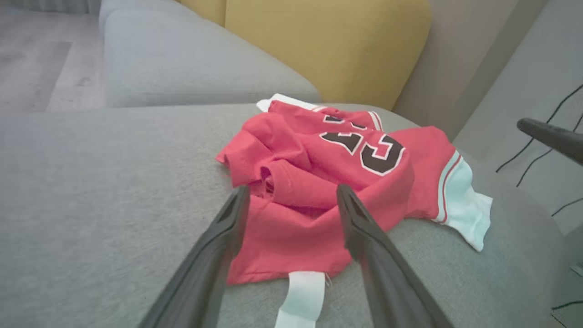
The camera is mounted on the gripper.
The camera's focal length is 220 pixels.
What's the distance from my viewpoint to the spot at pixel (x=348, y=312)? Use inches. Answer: About 5.9in.
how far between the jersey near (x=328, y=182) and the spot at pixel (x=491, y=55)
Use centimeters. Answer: Best guess: 83.6cm.
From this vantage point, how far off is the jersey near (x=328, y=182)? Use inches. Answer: 7.4in from the camera.
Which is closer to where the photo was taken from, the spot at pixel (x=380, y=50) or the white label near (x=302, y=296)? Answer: Closer: the white label near (x=302, y=296)
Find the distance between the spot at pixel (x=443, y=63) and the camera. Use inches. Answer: Approximately 28.6in.
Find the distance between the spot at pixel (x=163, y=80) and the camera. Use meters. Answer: The depth is 0.463m.
